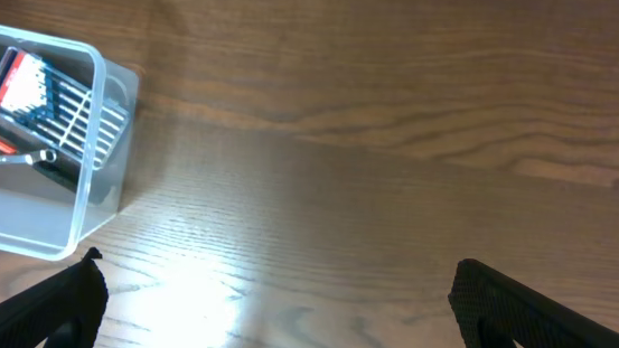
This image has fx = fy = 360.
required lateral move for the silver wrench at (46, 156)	left
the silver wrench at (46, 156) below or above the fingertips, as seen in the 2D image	above
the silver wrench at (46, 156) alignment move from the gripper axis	246 mm to the left and 88 mm down
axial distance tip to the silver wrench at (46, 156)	276 mm
